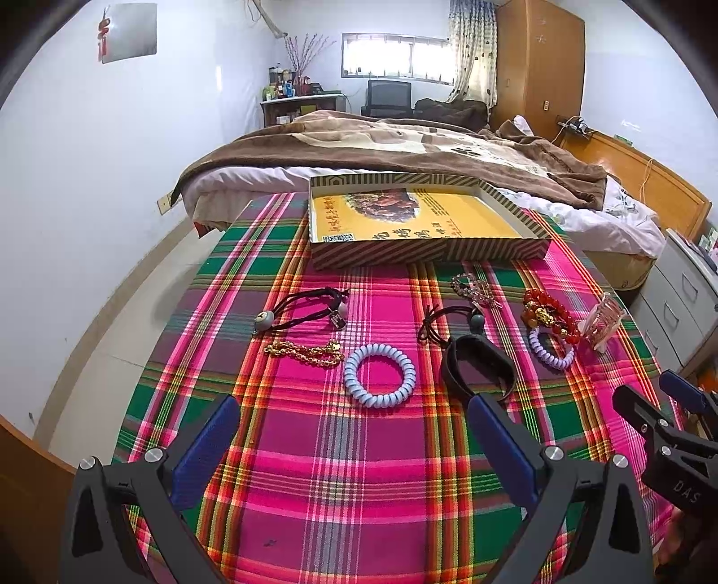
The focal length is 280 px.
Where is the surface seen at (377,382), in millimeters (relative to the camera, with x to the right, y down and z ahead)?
(16, 51, 202)

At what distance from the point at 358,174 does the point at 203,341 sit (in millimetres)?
371

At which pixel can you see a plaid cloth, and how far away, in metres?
(359, 471), 0.154 metres

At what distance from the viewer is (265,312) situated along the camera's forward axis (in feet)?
0.762

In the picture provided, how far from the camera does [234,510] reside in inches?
5.06

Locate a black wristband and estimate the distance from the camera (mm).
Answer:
(479, 364), 211 mm

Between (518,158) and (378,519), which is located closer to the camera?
(378,519)

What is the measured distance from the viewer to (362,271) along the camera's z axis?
11.62 inches

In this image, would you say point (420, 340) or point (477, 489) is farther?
point (420, 340)

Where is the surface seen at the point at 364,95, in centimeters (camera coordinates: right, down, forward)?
(8.2, -221.2, 213.7)

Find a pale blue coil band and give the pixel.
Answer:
(379, 375)

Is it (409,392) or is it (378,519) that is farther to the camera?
(409,392)

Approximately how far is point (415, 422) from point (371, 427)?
31 millimetres

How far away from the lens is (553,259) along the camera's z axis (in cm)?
33.1

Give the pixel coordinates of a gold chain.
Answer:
[304, 351]

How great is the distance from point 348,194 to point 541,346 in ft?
1.260

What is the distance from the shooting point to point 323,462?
0.516 ft

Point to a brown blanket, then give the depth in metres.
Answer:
(404,143), 0.983 metres

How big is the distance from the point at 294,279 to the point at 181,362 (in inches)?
5.64

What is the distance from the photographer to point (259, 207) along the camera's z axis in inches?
16.68

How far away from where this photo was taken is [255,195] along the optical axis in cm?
70.1

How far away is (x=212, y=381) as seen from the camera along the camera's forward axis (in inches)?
7.74
